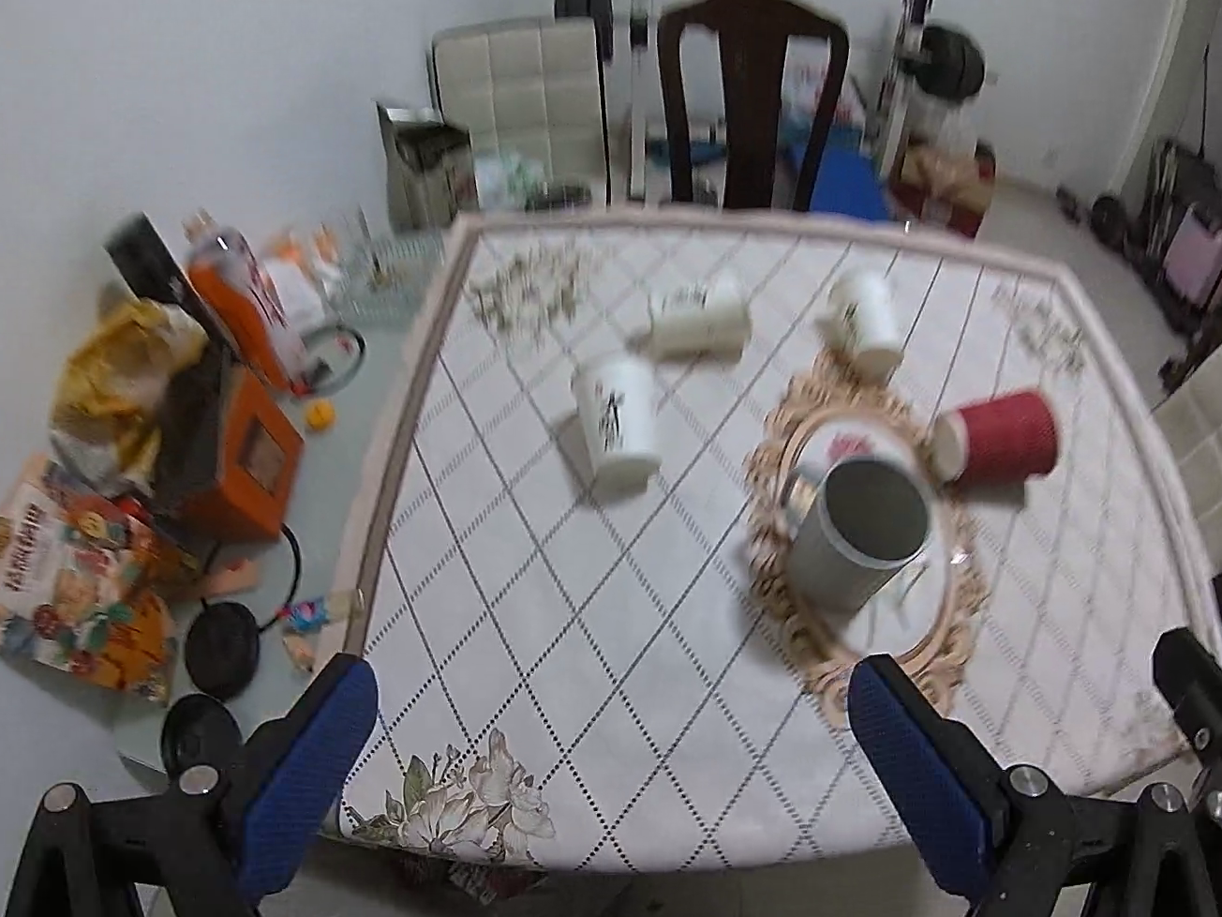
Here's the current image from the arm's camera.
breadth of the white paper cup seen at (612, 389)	2 inches
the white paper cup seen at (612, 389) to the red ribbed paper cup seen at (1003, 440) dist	14 inches
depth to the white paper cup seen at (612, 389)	18 inches
